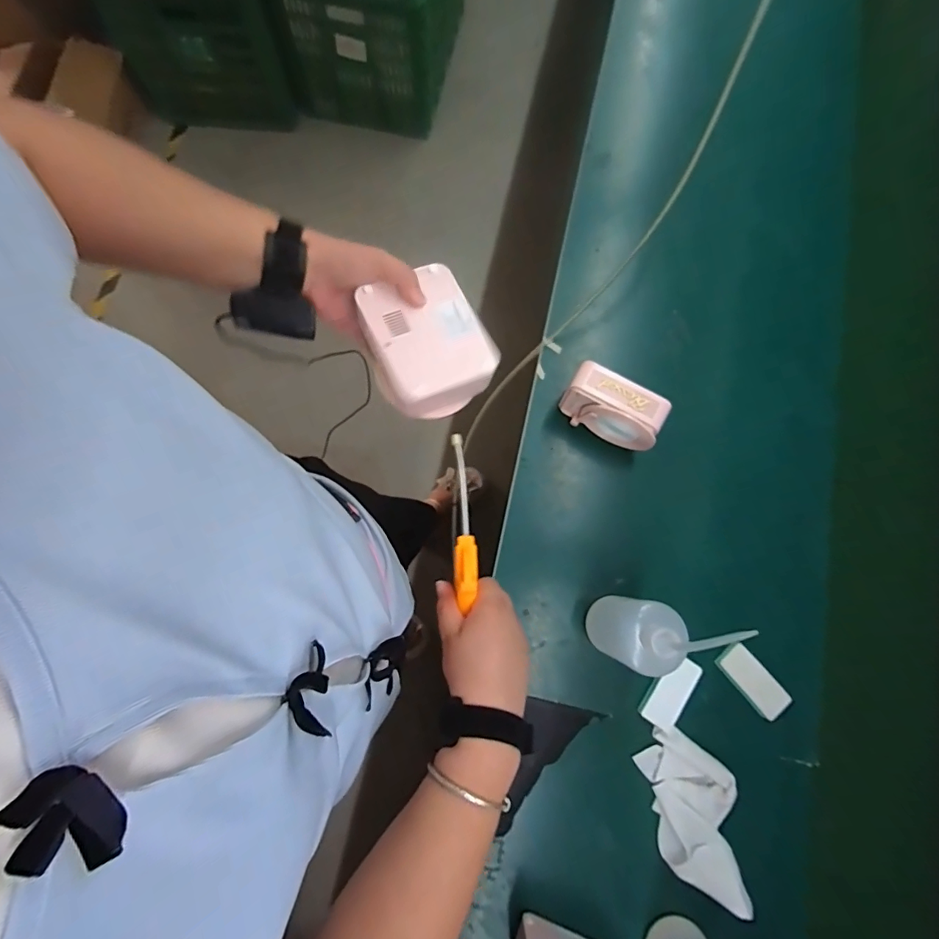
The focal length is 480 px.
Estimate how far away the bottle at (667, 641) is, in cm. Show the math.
Edges: (596, 599), (742, 642)
True size ≈ 16.4 cm
Apparent size = √((742 - 596)² + (642 - 599)²) = 152 px
Depth = focal length × true size / apparent size = 480 × 16.4 / 152 = 51.8 cm
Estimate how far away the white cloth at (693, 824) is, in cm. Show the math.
Edges: (676, 727), (728, 911)
True size ≈ 23.1 cm
Apparent size = √((728 - 676)² + (911 - 727)²) = 191 px
Depth = focal length × true size / apparent size = 480 × 23.1 / 191 = 58.1 cm
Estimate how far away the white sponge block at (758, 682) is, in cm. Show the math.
Edges: (725, 649), (782, 713)
True size ≈ 11.1 cm
Apparent size = √((782 - 725)² + (713 - 649)²) = 86 px
Depth = focal length × true size / apparent size = 480 × 11.1 / 86 = 62.0 cm
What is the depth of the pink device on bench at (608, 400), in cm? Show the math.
Edges: (568, 385), (660, 431)
True size ≈ 14.0 cm
Apparent size = √((660 - 568)² + (431 - 385)²) = 103 px
Depth = focal length × true size / apparent size = 480 × 14.0 / 103 = 65.2 cm
